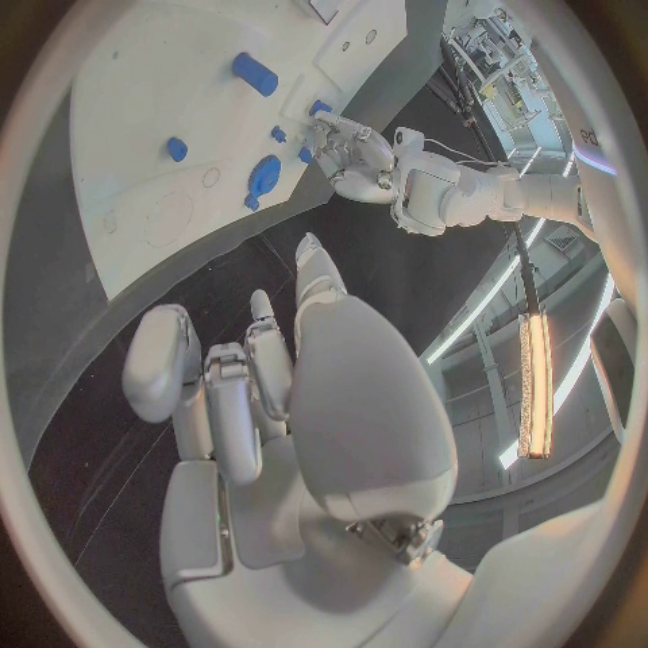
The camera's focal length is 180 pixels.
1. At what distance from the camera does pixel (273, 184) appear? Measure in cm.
25.9 cm
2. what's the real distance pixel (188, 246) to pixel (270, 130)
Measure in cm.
17.5 cm
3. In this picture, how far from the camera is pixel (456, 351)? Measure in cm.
208.5 cm
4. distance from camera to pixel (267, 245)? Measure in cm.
103.2 cm
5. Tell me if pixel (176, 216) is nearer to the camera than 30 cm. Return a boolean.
true
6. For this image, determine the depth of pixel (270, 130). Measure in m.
0.182 m
